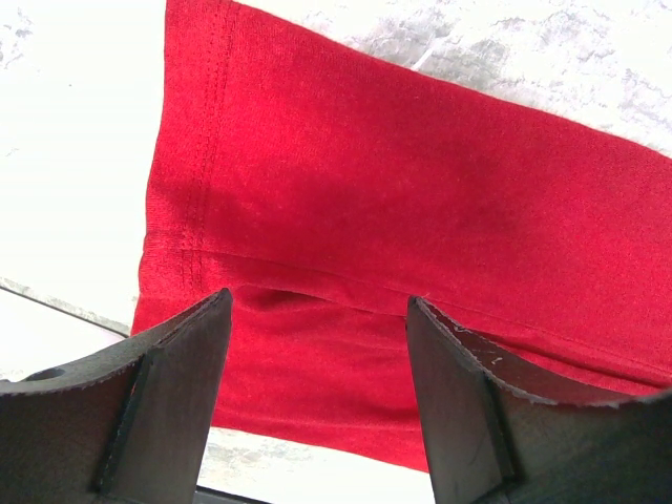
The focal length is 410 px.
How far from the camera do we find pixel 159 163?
0.18 metres

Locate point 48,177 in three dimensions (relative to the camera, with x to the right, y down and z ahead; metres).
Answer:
(-0.135, -0.036, 0.192)

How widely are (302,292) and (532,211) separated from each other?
0.381 ft

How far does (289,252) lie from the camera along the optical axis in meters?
0.20

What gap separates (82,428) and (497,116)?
17.6 centimetres

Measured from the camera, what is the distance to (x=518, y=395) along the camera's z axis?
0.205 ft

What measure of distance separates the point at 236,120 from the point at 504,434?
15.5cm

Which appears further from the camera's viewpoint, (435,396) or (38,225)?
(38,225)

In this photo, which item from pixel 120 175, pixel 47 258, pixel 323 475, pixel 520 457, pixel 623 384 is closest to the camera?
pixel 520 457

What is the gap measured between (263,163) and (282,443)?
20.5 centimetres

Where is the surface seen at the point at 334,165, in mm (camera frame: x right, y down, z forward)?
(0, -40, 185)

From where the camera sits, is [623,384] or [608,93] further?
[623,384]

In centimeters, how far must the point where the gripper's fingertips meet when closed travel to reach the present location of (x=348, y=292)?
6.0

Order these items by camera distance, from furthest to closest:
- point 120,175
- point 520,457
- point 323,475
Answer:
point 323,475
point 120,175
point 520,457

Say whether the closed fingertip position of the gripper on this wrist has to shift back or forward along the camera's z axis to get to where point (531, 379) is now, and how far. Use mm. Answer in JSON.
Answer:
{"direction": "back", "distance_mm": 74}

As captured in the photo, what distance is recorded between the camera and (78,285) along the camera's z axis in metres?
0.22

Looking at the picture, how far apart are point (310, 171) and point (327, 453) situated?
0.21 m

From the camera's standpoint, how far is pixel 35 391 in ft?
0.19

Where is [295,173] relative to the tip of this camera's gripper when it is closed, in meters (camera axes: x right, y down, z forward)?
(-0.012, -0.055, 0.038)

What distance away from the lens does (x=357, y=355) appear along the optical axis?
0.787 feet

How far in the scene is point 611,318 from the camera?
22.3 cm

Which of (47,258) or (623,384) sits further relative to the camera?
(623,384)

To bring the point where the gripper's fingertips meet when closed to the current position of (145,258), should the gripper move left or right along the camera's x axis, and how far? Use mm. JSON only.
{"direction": "left", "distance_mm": 71}

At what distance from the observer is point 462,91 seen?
168mm

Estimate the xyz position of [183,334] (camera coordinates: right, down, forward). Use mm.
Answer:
(-38, 20, 103)

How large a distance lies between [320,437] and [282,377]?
5.9cm

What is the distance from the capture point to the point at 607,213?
0.20 metres
